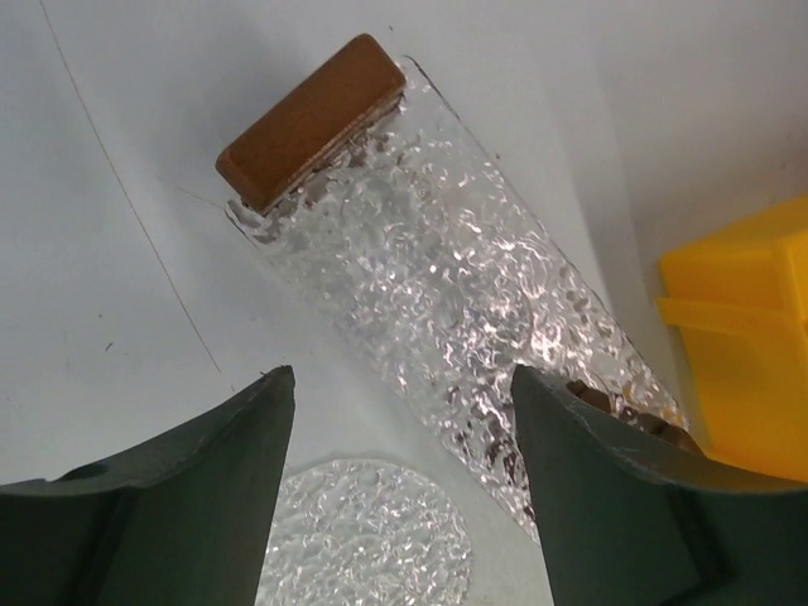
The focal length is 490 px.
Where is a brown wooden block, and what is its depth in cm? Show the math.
Location: (357, 85)
Opposite edges: (235, 187), (389, 59)
Apparent size = √((389 - 235)² + (187 - 59)²) = 200 px
Actual size ≈ 5.7 cm
Depth = focal length · actual size / apparent size = 490 · 5.7 / 200 = 14.0 cm
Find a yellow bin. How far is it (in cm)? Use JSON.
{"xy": [736, 302], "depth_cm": 21.2}
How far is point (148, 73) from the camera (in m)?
0.193
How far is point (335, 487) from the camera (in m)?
0.226
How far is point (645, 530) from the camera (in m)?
0.069
